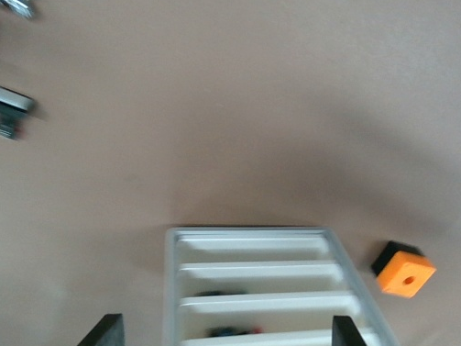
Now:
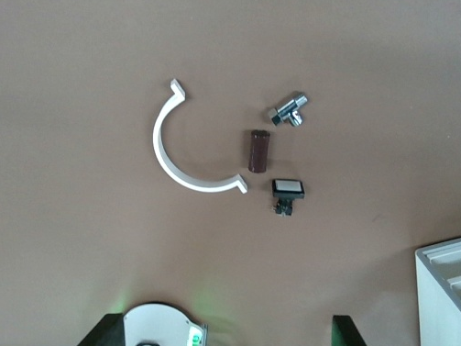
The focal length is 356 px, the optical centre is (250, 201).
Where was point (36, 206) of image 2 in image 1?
out of view
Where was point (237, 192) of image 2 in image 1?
out of view
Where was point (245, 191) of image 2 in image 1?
out of view
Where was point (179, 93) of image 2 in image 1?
out of view
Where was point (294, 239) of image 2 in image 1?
[26, 175]
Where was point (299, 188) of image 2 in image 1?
[24, 106]
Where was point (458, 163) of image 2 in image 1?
[229, 141]
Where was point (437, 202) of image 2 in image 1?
[204, 179]
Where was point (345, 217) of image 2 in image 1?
[93, 165]
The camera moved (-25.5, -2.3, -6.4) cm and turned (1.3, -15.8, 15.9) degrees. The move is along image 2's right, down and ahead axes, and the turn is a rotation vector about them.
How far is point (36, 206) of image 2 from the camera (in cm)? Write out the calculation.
In image 1: out of view, so can't triangulate
Estimated depth ~ 59.8 cm
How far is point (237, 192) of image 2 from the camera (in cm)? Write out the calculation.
In image 1: out of view, so can't triangulate
Estimated depth ~ 59.9 cm
